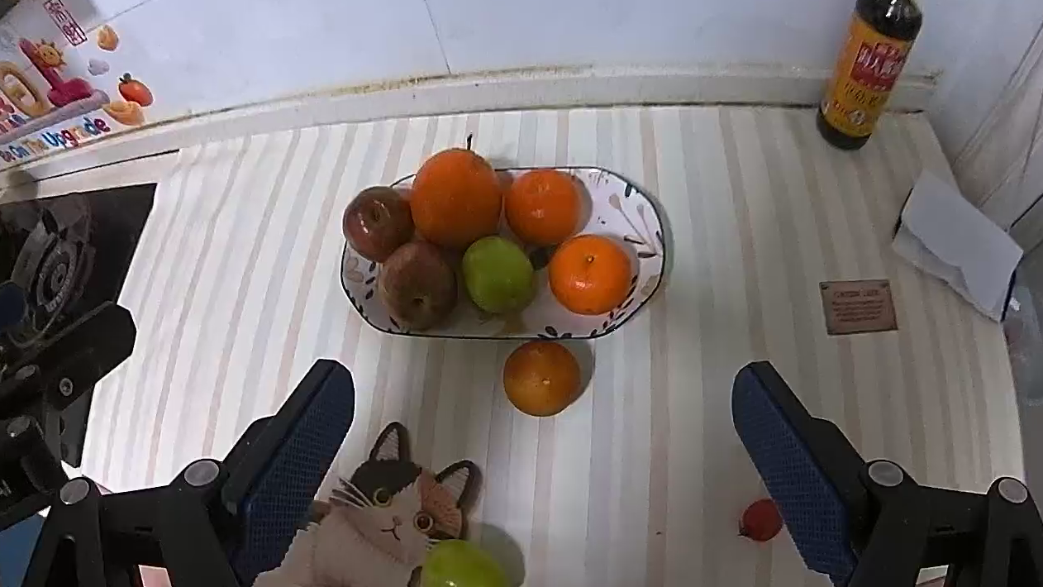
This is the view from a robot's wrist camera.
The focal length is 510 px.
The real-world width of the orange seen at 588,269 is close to 0.06 meters.
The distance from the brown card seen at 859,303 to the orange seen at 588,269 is 0.25 meters.
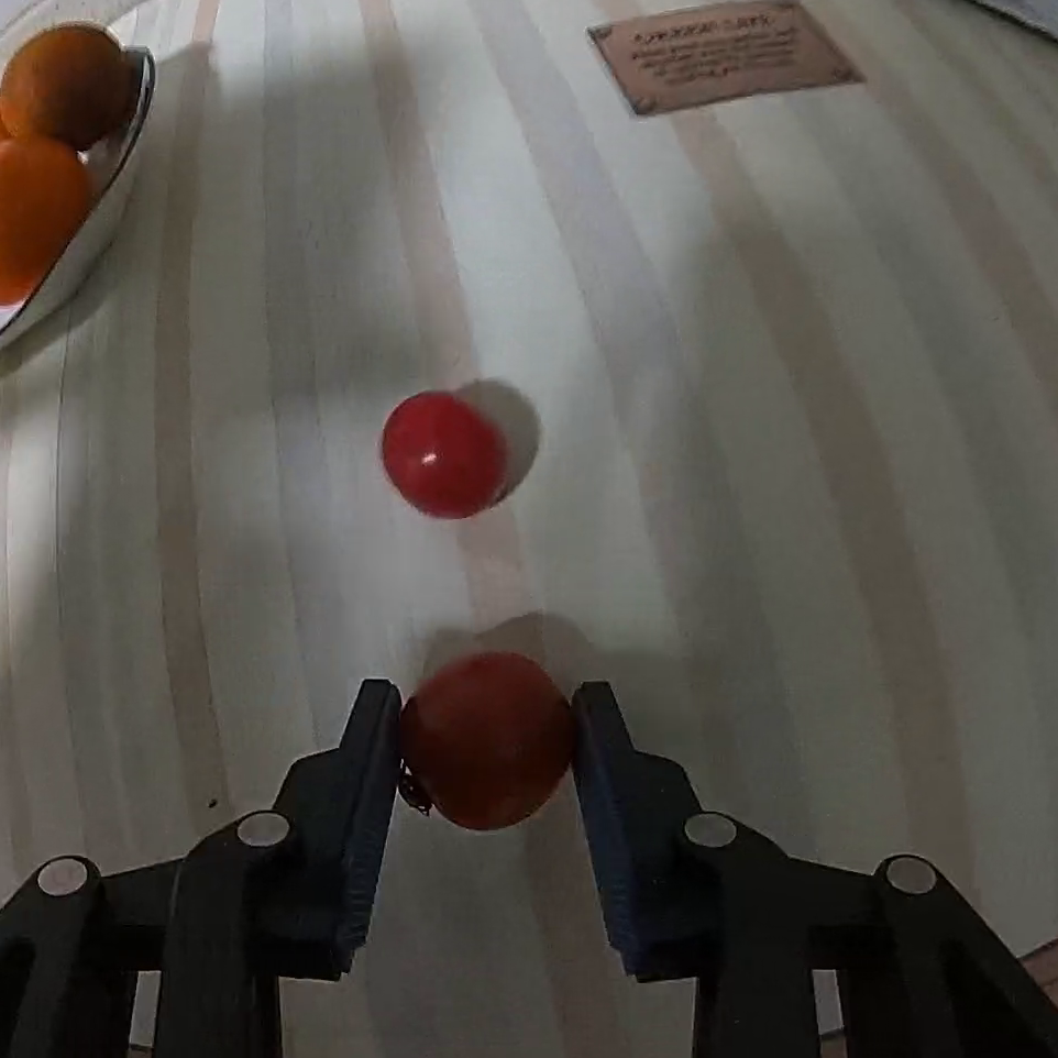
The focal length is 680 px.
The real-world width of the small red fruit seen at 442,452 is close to 0.03 meters.
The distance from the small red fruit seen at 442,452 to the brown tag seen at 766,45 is 0.16 meters.
